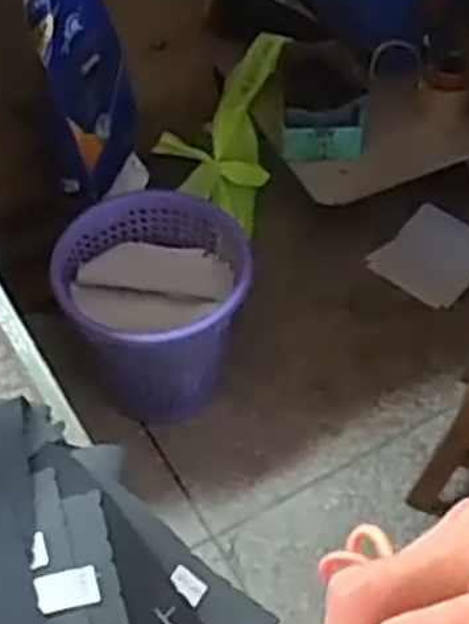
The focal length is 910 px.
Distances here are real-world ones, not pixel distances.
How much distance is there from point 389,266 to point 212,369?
46.6 cm

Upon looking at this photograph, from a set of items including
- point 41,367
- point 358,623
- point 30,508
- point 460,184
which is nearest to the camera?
point 358,623

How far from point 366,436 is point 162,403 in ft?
1.11

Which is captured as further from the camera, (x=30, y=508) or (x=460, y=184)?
(x=460, y=184)

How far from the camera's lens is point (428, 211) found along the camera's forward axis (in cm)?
170.9

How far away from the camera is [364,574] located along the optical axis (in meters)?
0.25

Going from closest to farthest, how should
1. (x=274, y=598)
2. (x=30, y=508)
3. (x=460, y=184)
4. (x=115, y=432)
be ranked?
1. (x=30, y=508)
2. (x=274, y=598)
3. (x=115, y=432)
4. (x=460, y=184)

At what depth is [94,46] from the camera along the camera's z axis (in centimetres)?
139.3

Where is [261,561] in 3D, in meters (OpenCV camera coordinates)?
(0.038, 0.371, 1.367)

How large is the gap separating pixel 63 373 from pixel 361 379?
1.733 feet

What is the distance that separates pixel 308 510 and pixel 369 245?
0.51m

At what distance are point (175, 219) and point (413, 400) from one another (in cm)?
49.7

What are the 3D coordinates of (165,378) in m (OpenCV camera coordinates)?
(-0.107, 0.101, 1.386)

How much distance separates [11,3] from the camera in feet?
4.77

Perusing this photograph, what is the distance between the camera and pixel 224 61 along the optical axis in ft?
6.29

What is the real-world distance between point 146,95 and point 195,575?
148.8cm

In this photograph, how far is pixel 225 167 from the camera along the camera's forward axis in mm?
1669

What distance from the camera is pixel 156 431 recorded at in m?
1.51

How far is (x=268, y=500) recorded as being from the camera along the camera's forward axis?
143.7 cm

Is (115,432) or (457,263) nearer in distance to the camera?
(115,432)

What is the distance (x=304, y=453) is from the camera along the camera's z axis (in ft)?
4.92

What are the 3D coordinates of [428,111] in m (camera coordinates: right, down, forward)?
(0.329, -0.344, 1.584)

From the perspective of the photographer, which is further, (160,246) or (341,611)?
(160,246)
